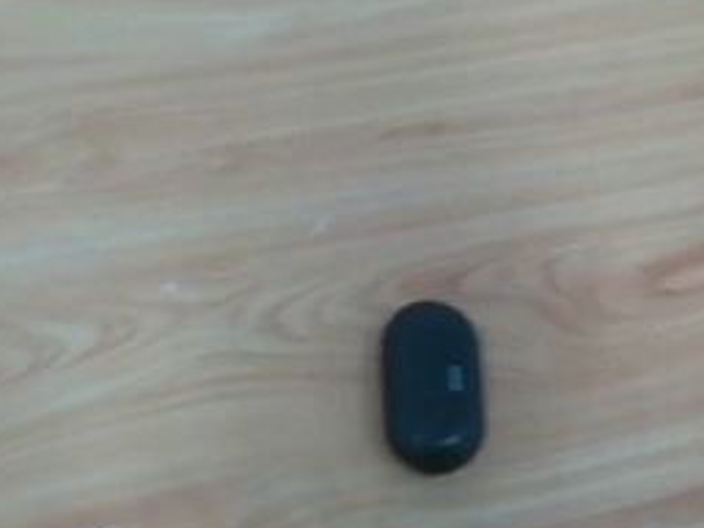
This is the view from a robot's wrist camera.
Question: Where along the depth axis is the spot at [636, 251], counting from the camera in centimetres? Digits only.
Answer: 49.0

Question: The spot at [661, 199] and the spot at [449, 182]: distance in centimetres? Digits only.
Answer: 9.0

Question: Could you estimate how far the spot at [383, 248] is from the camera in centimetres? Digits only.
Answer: 48.3

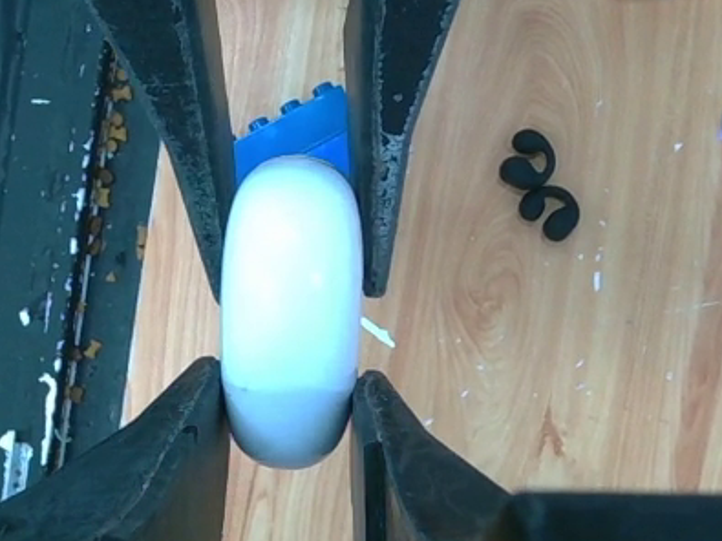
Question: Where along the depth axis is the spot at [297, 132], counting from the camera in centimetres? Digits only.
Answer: 33.7

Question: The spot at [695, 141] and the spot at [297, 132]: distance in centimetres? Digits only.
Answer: 18.0

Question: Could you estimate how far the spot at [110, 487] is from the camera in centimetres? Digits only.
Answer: 8.7

